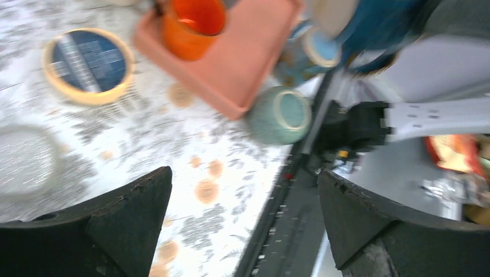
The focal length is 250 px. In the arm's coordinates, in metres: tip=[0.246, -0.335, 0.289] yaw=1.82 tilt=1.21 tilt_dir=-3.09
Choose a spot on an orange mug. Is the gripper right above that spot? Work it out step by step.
Orange mug: at (195, 17)
Where the gripper would land: (163, 197)
Offset right in the picture ≈ 0.013 m
Offset up in the picture ≈ 0.294 m
Picture right, in the arm's axes = (cos(yaw), sin(yaw)) = (cos(1.82), sin(1.82)) = (-0.247, 0.969)
Picture up, in the arm's axes = (-sin(yaw), cos(yaw)) = (-0.969, -0.247)
Move = offset right × picture right + offset up × picture up = 0.013 × (-0.247, 0.969) + 0.294 × (-0.969, -0.247) = (-0.288, -0.060) m
New position = tip + move = (0.246, -0.335) + (-0.288, -0.060) = (-0.042, -0.395) m
Length of the move = √((-0.288)² + (-0.060)²) = 0.294 m
Lined up (within 0.02 m)? 0.294 ≥ 0.02, so no
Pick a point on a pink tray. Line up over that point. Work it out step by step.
Pink tray: at (225, 76)
Where the gripper would land: (163, 197)
Offset right in the picture ≈ 0.087 m
Offset up in the picture ≈ 0.220 m
Picture right, in the arm's axes = (cos(yaw), sin(yaw)) = (cos(1.82), sin(1.82)) = (-0.247, 0.969)
Picture up, in the arm's axes = (-sin(yaw), cos(yaw)) = (-0.969, -0.247)
Move = offset right × picture right + offset up × picture up = 0.087 × (-0.247, 0.969) + 0.220 × (-0.969, -0.247) = (-0.235, 0.030) m
New position = tip + move = (0.246, -0.335) + (-0.235, 0.030) = (0.011, -0.305) m
Length of the move = √((-0.235)² + 0.030²) = 0.237 m
Lined up to begin with (within 0.02 m)? 0.237 ≥ 0.02, so no
